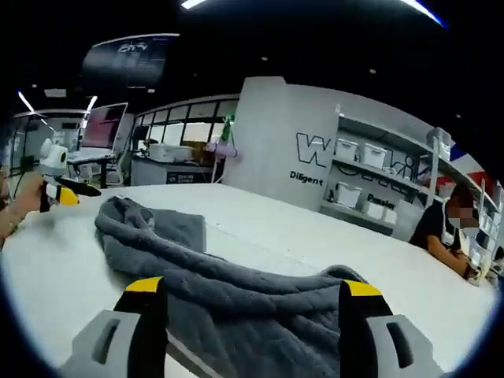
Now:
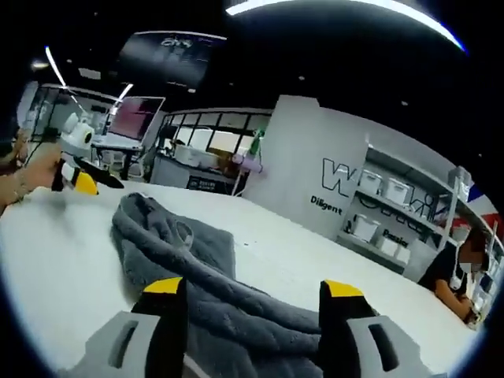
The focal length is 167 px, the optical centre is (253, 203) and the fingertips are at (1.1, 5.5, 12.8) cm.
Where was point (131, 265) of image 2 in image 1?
[110, 252]
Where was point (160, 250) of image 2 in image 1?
[131, 236]
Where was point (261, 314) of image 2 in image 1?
[217, 277]
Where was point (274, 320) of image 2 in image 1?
[230, 281]
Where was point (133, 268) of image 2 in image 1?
[112, 253]
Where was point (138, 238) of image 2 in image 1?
[115, 230]
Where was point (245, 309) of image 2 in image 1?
[202, 273]
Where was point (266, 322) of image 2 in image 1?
[223, 284]
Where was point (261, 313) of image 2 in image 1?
[217, 276]
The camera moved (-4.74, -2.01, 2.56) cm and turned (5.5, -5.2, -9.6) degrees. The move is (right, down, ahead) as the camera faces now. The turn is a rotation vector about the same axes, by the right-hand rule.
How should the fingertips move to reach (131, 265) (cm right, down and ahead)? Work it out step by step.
Same point in image 1: (110, 252)
Lens distortion: too large to triangulate
Depth ≈ 13.6 cm
Right of the camera ≈ -13.3 cm
Down from the camera ≈ 6.8 cm
From the fingertips = (right, down, depth) - fingertips = (-13.3, 6.8, 13.6) - (1.1, 5.5, 12.8) = (-14.4, 1.3, 0.8) cm
Between the fingers? no
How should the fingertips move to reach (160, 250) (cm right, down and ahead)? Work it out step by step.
Same point in image 1: (131, 236)
Lens distortion: too large to triangulate
Depth ≈ 16.3 cm
Right of the camera ≈ -10.6 cm
Down from the camera ≈ 5.4 cm
From the fingertips = (right, down, depth) - fingertips = (-10.6, 5.4, 16.3) - (1.1, 5.5, 12.8) = (-11.7, -0.1, 3.5) cm
Between the fingers? no
